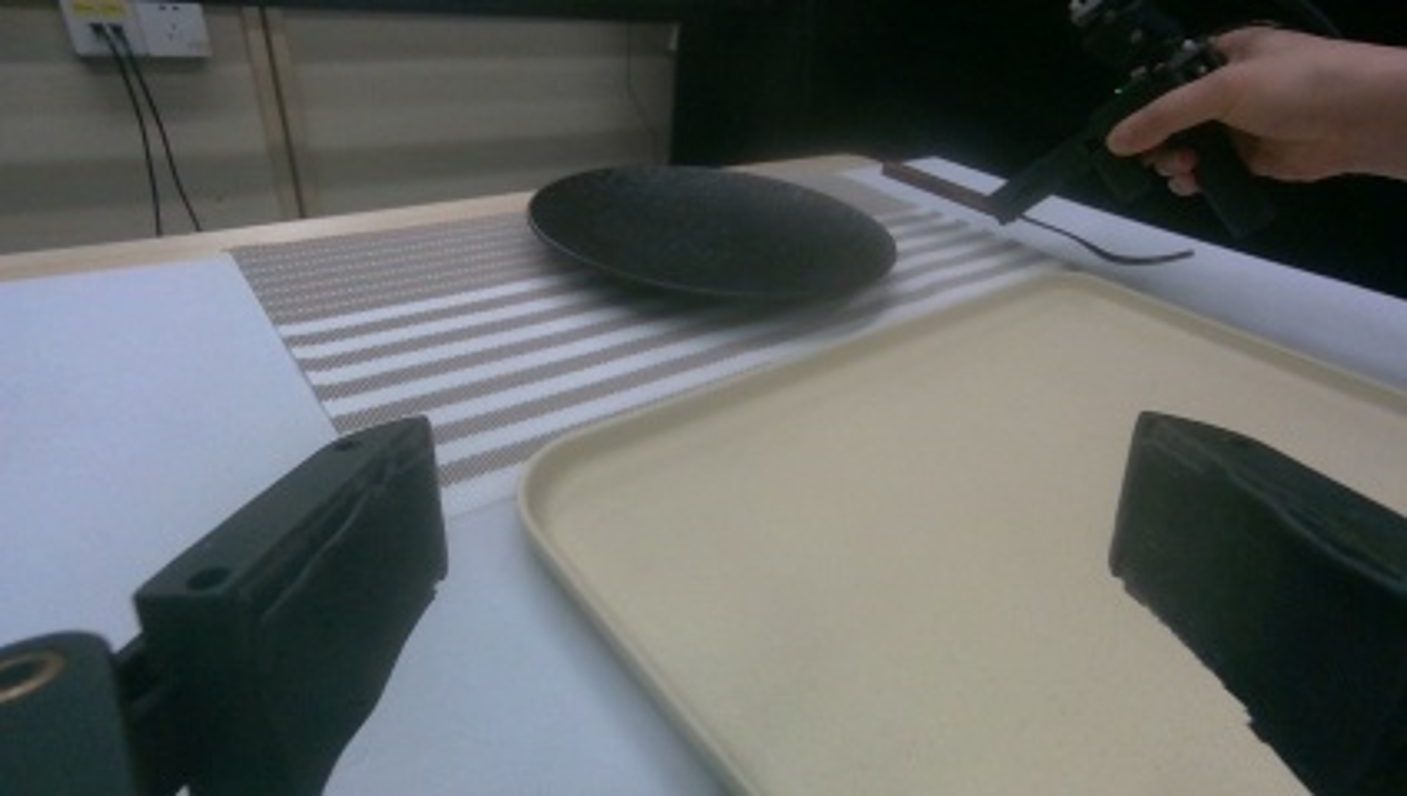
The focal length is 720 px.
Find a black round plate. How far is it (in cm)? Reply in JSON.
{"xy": [715, 230], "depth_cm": 44.3}
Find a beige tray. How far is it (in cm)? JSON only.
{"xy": [997, 548], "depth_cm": 23.4}
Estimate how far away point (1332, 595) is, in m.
0.063
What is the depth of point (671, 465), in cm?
25.3
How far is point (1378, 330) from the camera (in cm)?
43.6
